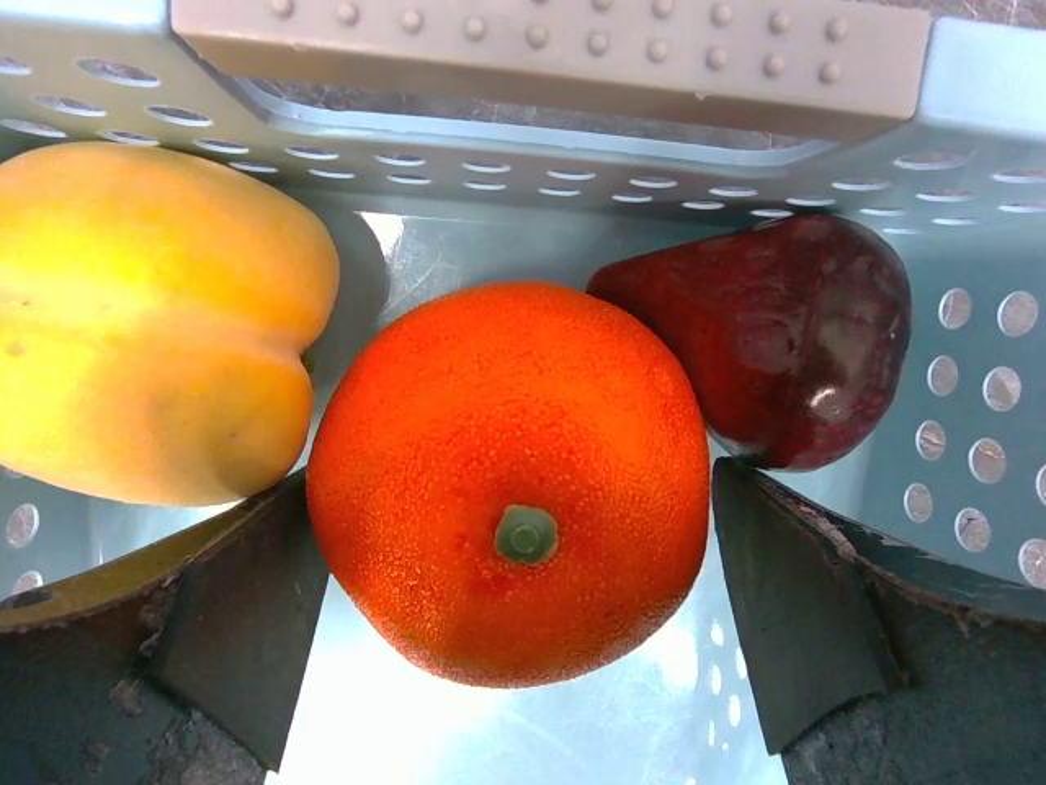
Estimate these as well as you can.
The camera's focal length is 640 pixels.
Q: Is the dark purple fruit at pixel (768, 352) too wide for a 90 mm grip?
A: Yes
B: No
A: B
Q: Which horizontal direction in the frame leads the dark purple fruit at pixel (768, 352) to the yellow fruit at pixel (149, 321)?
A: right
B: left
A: B
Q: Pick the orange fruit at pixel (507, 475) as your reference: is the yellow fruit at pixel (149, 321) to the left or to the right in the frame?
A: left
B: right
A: A
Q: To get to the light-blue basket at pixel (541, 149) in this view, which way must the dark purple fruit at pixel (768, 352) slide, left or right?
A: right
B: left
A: B
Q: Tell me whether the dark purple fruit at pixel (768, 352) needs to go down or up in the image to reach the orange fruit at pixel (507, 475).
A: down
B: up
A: A
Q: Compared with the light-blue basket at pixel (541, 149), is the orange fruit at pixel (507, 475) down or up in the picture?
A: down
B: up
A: A
